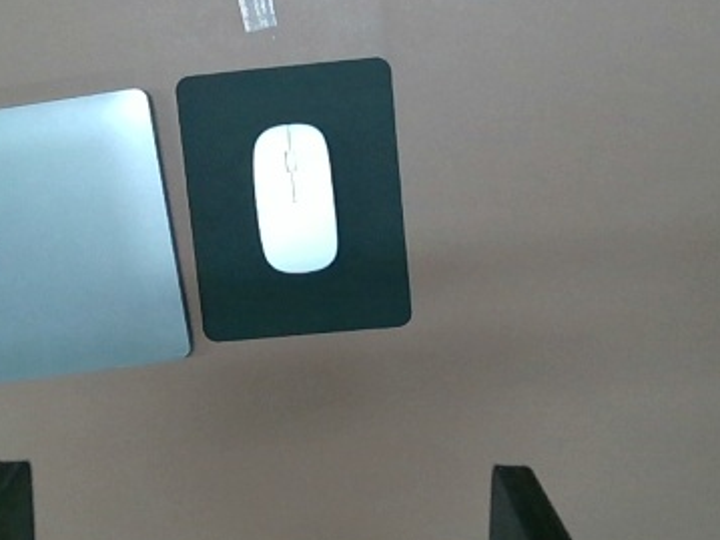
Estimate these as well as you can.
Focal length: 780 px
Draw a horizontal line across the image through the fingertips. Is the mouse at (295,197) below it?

No.

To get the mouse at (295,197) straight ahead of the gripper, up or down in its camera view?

Up in the wrist-cam view.

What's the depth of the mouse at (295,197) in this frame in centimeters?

That's 59.3 cm.

